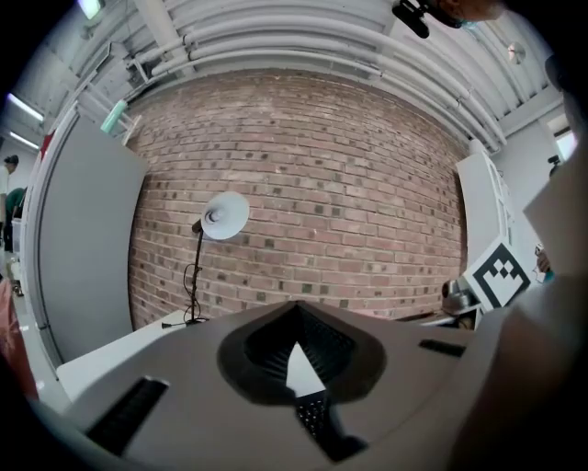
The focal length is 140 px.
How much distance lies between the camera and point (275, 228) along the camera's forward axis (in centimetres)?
57.9

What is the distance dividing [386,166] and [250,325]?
0.888 metres

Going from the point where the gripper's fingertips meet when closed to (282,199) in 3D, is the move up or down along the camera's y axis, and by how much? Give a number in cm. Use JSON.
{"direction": "up", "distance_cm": 20.7}

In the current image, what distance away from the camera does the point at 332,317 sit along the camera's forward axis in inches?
3.00

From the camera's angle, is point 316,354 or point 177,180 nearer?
point 316,354

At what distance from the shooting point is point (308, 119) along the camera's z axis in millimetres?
645

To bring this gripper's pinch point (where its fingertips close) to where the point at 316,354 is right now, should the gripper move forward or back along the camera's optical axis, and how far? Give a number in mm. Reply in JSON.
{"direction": "back", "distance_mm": 31}

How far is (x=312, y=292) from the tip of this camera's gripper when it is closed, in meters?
0.496

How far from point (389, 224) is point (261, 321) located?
730 mm

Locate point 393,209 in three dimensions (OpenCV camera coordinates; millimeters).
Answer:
(506, -128, 617)

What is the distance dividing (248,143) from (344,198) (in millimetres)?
554

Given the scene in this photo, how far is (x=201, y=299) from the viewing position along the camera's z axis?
53.0 centimetres

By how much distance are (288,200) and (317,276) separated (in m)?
0.351

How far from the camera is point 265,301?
1.798 ft

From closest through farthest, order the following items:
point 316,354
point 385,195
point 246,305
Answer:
point 316,354 < point 246,305 < point 385,195

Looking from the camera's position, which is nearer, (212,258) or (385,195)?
(212,258)

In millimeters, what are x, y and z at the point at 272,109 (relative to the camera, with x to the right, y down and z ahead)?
(-130, -725, 641)

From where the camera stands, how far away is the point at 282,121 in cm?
63.4

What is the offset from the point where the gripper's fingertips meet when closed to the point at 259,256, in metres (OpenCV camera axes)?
(-0.155, 0.038, 0.455)

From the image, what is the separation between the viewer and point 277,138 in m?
0.621

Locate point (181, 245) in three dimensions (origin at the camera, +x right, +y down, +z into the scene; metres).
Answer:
(-0.537, 0.051, 0.549)

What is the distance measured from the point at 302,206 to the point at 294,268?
0.266 metres

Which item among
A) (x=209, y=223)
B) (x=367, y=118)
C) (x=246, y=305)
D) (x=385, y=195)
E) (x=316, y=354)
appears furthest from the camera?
(x=367, y=118)

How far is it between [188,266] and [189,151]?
62.0 cm

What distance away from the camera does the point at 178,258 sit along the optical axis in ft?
1.779

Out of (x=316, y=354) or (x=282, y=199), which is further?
(x=282, y=199)

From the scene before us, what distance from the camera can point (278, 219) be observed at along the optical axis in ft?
1.914
